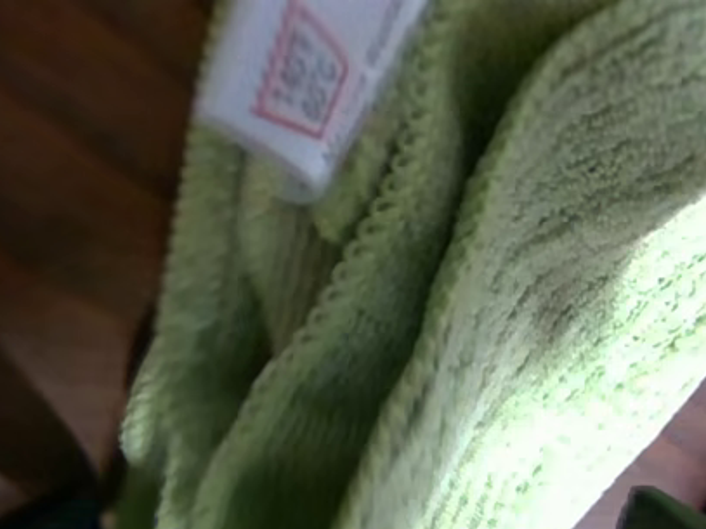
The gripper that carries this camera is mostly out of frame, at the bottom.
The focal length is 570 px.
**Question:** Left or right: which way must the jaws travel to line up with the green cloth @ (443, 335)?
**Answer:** right

